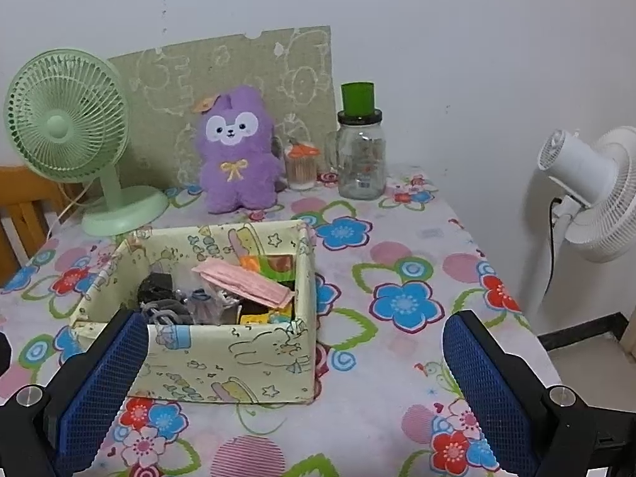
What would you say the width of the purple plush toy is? approximately 12.3cm
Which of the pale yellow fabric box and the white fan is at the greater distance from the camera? the white fan
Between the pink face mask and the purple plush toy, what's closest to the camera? the pink face mask
